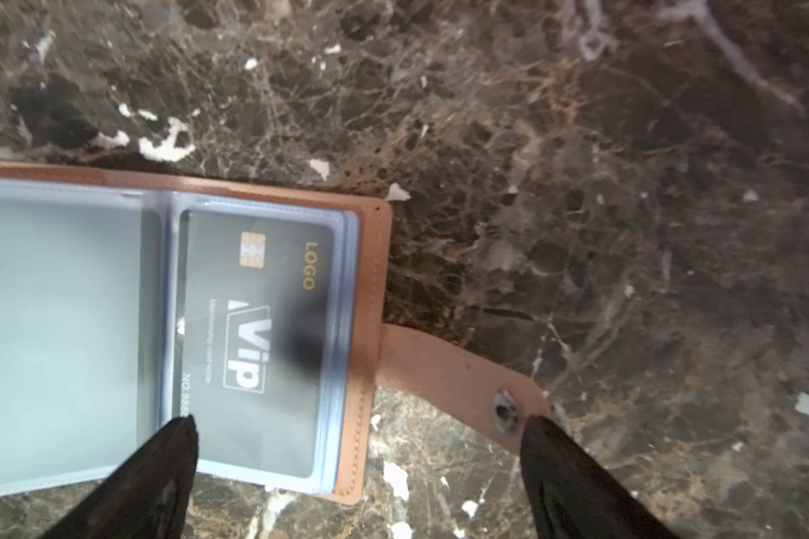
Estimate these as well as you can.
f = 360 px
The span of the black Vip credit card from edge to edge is five centimetres.
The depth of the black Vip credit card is thirteen centimetres.
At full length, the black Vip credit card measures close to eight centimetres.
